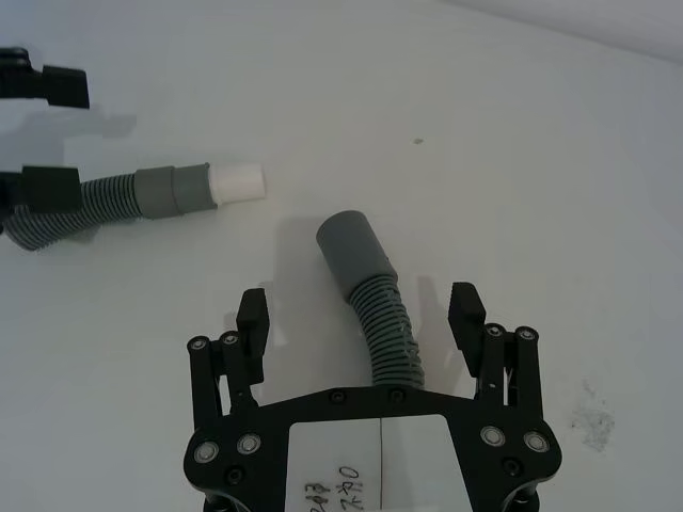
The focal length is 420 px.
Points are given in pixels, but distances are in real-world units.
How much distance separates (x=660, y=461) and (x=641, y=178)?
0.484 feet

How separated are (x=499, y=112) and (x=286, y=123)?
0.431ft

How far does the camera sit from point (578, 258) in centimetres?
21.1

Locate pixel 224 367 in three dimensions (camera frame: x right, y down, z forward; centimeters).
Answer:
(-4.1, 3.9, 14.5)

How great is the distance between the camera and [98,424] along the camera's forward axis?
0.589 feet

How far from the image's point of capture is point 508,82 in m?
0.269

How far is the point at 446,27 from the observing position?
29.5cm

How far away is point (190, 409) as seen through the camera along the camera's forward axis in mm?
182

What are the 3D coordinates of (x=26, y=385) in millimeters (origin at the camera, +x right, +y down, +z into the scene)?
(-143, 59, 187)

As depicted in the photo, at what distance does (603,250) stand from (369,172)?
0.423 ft

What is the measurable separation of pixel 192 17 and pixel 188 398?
27.0 centimetres

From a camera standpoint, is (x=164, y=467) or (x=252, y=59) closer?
(x=164, y=467)

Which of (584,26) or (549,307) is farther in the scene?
(584,26)

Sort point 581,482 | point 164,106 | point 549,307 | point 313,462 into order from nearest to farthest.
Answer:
1. point 313,462
2. point 581,482
3. point 549,307
4. point 164,106

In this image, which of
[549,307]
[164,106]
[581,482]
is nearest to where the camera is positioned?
[581,482]

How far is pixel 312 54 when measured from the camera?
28.3cm

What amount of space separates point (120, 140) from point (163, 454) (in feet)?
0.598

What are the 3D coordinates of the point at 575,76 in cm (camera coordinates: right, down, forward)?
(15.1, -11.7, 27.0)

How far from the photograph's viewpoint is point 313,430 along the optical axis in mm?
108

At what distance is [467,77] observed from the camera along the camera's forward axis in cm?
27.1

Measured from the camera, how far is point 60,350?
0.637 ft

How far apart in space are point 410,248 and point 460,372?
66 mm

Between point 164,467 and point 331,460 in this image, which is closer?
point 331,460
